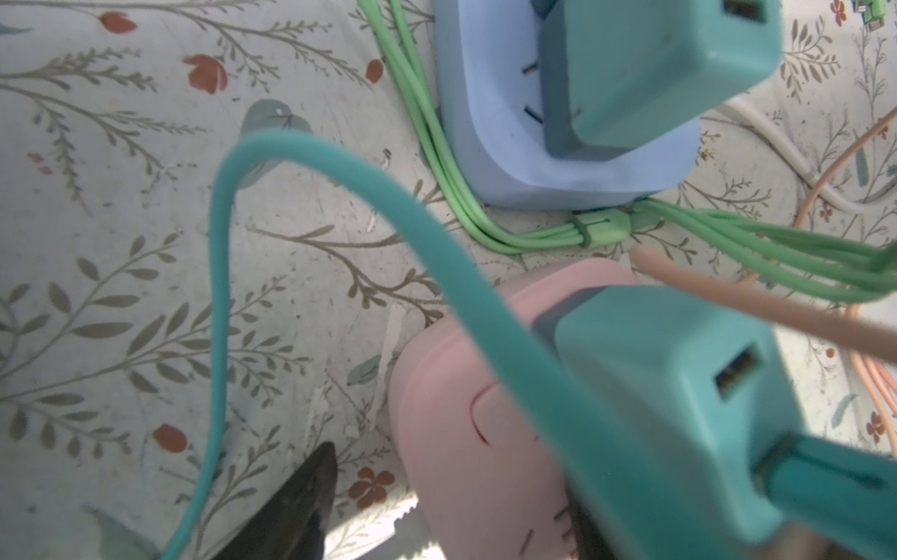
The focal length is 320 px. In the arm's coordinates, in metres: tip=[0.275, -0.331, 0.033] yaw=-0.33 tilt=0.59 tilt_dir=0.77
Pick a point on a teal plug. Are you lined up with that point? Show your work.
Teal plug: at (643, 63)
Spot straight below the gripper: (445, 462)
Gap right in the image ≈ 0.029 m
Gap up in the image ≈ 0.090 m
Image right, in the arm's axes = (cos(yaw), sin(yaw)) = (cos(-0.33), sin(-0.33)) = (0.946, -0.324)
Image up, in the arm's axes = (-sin(yaw), cos(yaw)) = (0.324, 0.946)
Move = gap right · image right + gap up · image up = 0.029 · (0.946, -0.324) + 0.090 · (0.324, 0.946) = (0.057, 0.076) m
New position = tip + move = (0.275, -0.331) + (0.057, 0.076) = (0.332, -0.255) m
Distance to move = √(0.057² + 0.076²) = 0.095 m
Lined up (within 0.02 m)? 0.095 ≥ 0.02, so no
